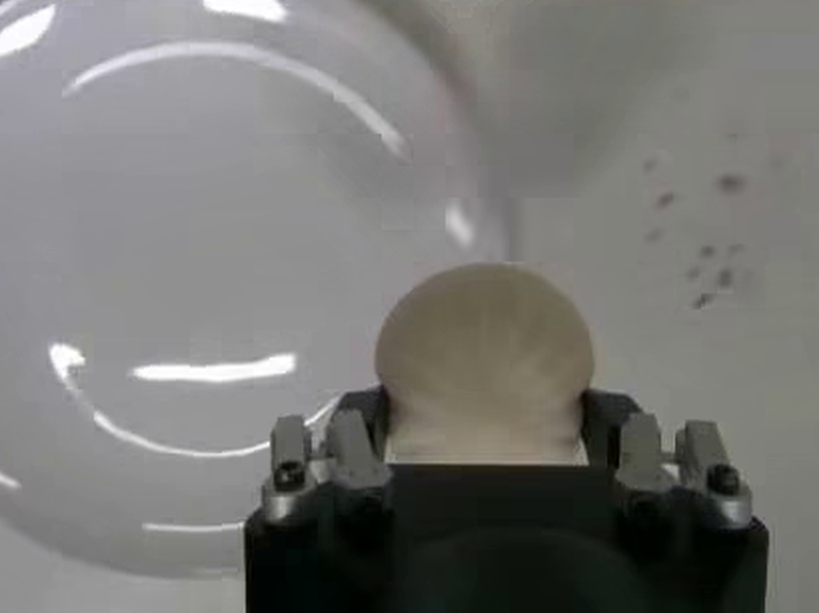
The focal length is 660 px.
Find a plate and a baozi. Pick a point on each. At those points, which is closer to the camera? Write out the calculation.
Plate: at (106, 258), depth ≈ 34.7 cm
Baozi: at (484, 342), depth ≈ 21.5 cm
Compare the depths: 21.5 < 34.7
Closer: baozi
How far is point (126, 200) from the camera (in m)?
0.35
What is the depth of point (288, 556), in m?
0.13
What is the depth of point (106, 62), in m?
0.33
